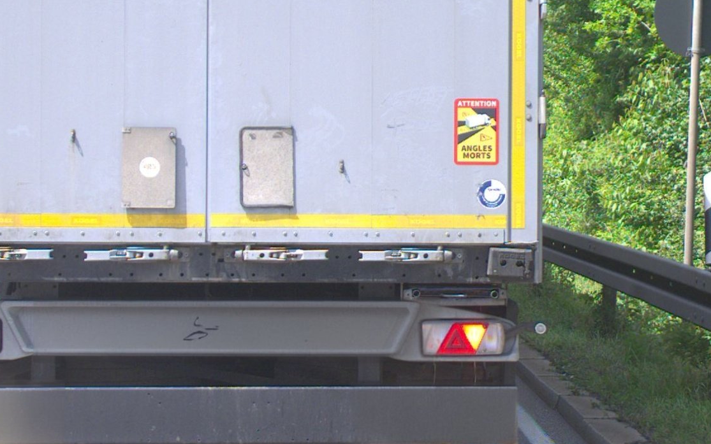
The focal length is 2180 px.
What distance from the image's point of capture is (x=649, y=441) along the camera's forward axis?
35.1ft

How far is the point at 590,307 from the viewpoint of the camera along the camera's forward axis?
18486mm

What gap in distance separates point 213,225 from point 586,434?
395 centimetres

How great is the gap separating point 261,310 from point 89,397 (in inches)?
133

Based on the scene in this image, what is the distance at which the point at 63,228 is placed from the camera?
8133mm

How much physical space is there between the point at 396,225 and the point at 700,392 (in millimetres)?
4583

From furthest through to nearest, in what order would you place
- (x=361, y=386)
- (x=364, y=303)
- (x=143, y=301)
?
(x=143, y=301) > (x=364, y=303) > (x=361, y=386)

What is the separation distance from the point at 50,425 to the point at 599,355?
21.4 feet

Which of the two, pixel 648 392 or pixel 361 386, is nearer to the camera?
pixel 361 386

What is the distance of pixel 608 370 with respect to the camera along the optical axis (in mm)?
13627

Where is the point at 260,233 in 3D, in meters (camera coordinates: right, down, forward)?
(-0.36, 0.04, 8.16)

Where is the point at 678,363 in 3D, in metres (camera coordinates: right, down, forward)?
(2.03, 0.89, 13.78)

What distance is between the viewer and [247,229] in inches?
321

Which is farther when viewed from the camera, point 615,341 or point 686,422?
point 615,341

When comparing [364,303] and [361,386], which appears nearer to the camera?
[361,386]

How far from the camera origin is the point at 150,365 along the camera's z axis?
29.8 feet

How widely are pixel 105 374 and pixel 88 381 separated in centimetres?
10

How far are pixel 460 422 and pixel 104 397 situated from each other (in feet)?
5.36

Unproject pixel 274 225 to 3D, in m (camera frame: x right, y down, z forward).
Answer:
(-0.30, 0.01, 8.16)

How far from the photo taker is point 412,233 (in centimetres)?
818

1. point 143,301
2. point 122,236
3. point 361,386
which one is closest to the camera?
point 122,236

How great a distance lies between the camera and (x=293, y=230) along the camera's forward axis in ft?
26.8

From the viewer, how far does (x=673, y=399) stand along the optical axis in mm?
11728
